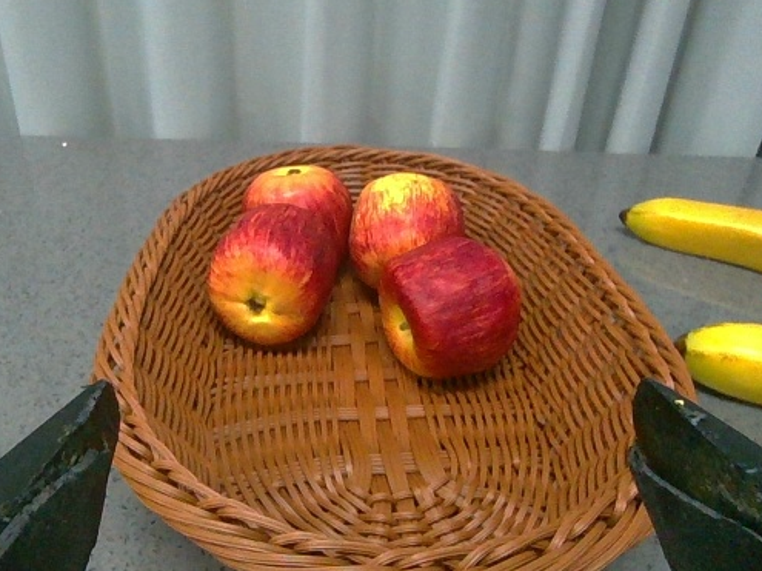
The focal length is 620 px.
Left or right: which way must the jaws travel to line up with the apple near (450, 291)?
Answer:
Right
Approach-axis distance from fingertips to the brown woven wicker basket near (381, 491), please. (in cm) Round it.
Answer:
Around 10cm
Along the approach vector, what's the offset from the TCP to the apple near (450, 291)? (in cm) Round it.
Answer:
Around 16cm
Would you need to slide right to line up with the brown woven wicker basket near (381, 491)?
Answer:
Yes
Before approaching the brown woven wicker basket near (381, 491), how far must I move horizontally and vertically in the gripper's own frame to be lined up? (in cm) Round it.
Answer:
Right by 2cm, down by 14cm
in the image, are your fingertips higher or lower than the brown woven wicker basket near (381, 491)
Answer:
Higher
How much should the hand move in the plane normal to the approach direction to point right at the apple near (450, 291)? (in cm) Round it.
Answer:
Right by 6cm, down by 8cm
